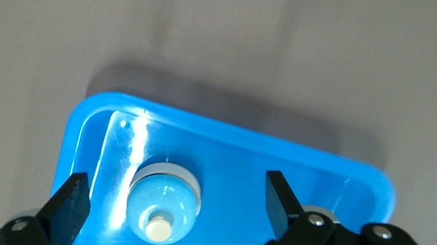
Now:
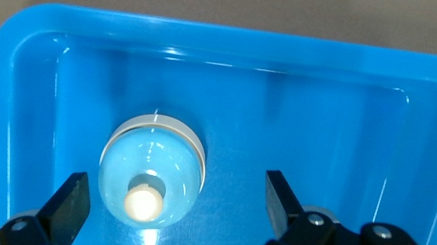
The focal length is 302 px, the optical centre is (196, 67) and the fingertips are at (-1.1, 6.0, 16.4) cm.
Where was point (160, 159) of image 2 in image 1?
[170, 198]
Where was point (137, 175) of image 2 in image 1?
[155, 210]
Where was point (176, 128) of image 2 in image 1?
[182, 175]
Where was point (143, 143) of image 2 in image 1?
[160, 186]
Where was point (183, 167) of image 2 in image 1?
[186, 204]
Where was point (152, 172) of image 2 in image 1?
[165, 208]
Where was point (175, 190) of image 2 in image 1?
[179, 220]
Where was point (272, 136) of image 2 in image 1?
[248, 186]
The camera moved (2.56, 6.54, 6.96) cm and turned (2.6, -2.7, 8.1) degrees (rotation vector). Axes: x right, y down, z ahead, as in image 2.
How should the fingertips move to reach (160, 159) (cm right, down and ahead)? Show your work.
Match in image 1: (170, 198)
Lens distortion: small
With the camera's turn undone = (170, 198) rotated by (-2.6, 2.7, -8.1) degrees = (204, 216)
Shift in y = 216 - 159 = 57 px
Pixels from centre = 216 - 67 = 149 px
Depth = (focal length * move down - pixels from centre * move ahead) / shift = (302 * 6.54 - 149 * 6.96) / 57 = (1975.08 - 1037.04) / 57 = 938.04 / 57 = 16.5 cm
Right of the camera = (x - centre x) * depth / focal length = (160 - 196) * 16.5 / 302 = -2.0 cm
Down from the camera = (y - centre y) * depth / focal length = (159 - 67) * 16.5 / 302 = 5.0 cm
Offset = (right, down, depth) - fingertips = (-2.0, 5.0, 16.5) - (-1.1, 6.0, 16.4) = (-0.9, -1.0, 0.1) cm
Would the fingertips close on that exact spot? yes
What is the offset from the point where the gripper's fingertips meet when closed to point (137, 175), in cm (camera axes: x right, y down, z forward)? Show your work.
Match in image 1: (155, 210)
Lens distortion: small
With the camera's turn undone = (155, 210) rotated by (-2.6, 2.7, -8.1) degrees = (190, 230)
Shift in y = 230 - 175 = 55 px
Pixels from centre = 230 - 67 = 163 px
Depth = (focal length * move down - pixels from centre * move ahead) / shift = (302 * 6.54 - 163 * 6.96) / 55 = (1975.08 - 1134.48) / 55 = 840.6 / 55 = 15.3 cm
Right of the camera = (x - centre x) * depth / focal length = (137 - 196) * 15.3 / 302 = -3.0 cm
Down from the camera = (y - centre y) * depth / focal length = (175 - 67) * 15.3 / 302 = 5.5 cm
Offset = (right, down, depth) - fingertips = (-3.0, 5.5, 15.3) - (-1.1, 6.0, 16.4) = (-1.9, -0.5, -1.1) cm
Would the fingertips close on that exact spot? yes
